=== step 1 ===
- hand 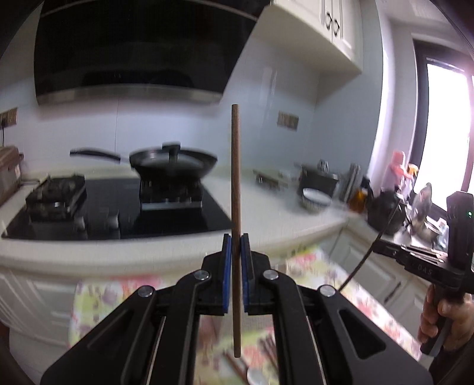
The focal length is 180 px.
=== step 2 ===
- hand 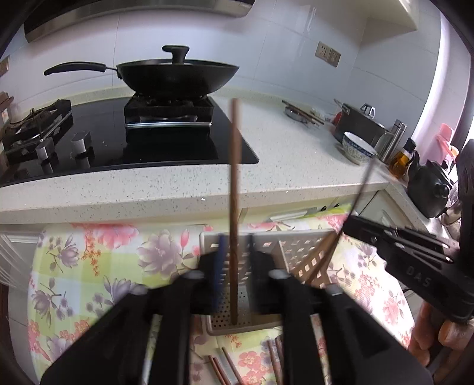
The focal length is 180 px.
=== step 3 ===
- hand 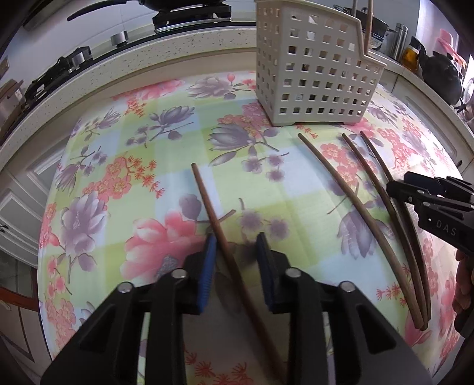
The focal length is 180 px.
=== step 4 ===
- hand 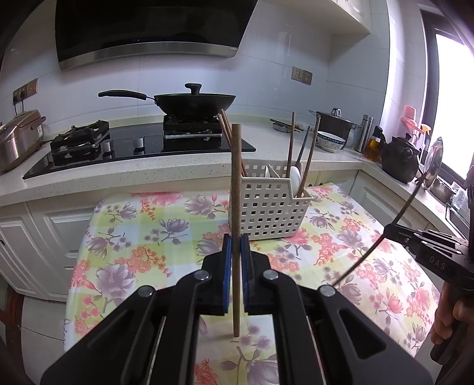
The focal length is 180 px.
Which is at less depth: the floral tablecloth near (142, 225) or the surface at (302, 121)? the floral tablecloth near (142, 225)
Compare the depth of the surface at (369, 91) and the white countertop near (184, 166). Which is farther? the surface at (369, 91)
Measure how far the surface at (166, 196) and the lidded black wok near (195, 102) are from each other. ~30.9 cm
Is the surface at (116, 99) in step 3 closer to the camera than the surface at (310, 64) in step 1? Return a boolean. true
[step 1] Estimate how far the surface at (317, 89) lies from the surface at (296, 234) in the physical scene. ~110.0 cm
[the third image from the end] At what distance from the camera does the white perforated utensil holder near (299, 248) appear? ~19.1 cm
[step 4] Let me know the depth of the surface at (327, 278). ~29.4 cm
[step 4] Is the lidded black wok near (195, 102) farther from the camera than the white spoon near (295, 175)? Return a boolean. true
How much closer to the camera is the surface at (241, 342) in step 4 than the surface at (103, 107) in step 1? 41.2 cm
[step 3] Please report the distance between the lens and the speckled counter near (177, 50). ~21.0 cm
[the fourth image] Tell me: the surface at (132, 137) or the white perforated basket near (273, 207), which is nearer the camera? the white perforated basket near (273, 207)
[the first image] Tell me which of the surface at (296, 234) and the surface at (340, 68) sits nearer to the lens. the surface at (296, 234)
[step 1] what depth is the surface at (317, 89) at ~107.0 cm
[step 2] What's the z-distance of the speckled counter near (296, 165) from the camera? ~37.7 cm
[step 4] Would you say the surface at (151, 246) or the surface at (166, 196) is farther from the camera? the surface at (166, 196)
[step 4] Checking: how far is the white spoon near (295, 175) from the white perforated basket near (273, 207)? ~8.7 cm
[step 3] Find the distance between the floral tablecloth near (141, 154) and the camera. ~18.4 cm
